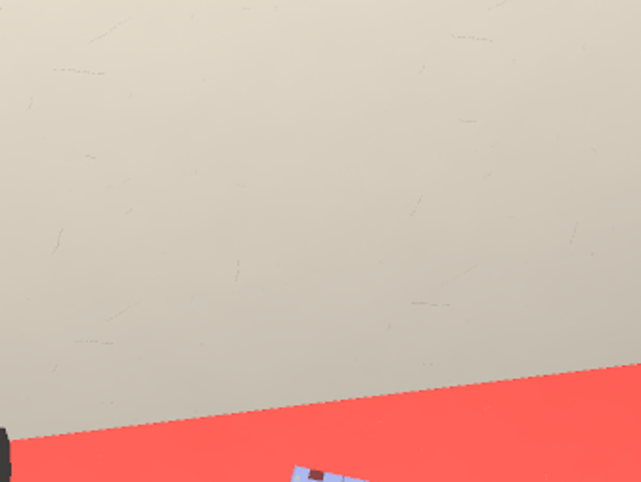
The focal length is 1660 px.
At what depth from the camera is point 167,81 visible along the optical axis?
1.12 m

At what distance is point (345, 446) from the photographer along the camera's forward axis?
114.4 centimetres

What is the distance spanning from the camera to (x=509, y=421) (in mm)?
1168

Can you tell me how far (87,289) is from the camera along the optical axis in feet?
4.11
